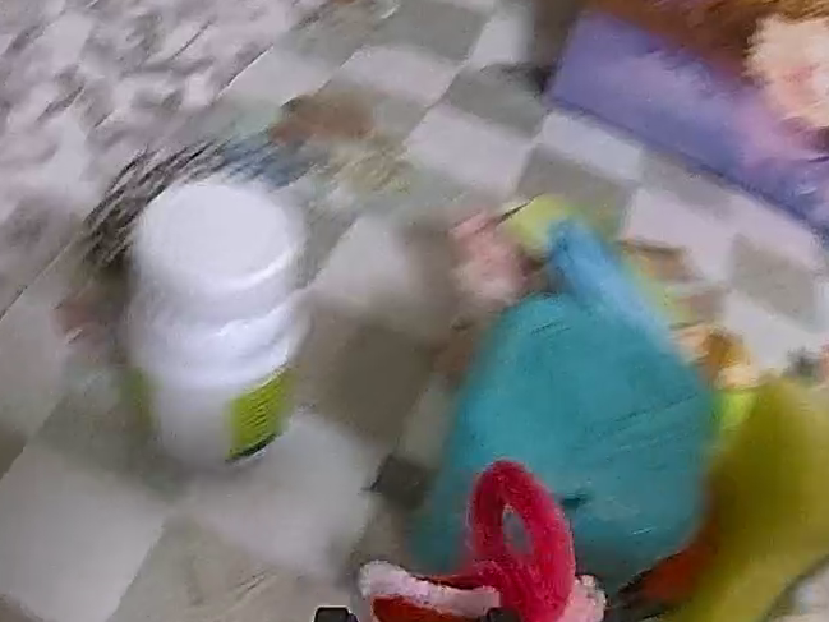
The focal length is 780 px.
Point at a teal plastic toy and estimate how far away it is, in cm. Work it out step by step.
Position in the image: (571, 391)
Endpoints: (455, 417), (701, 507)
Size in pixels = √((701 − 455)² + (507 − 417)²) = 262 px
Real size ≈ 8.1 cm
Distance from the camera = focal length × real size / size in pixels = 780 × 8.1 / 262 = 24.1 cm
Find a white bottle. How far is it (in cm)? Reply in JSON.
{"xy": [216, 328], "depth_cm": 22.5}
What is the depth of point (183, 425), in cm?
26.2
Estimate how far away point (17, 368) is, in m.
0.301
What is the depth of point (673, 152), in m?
0.481
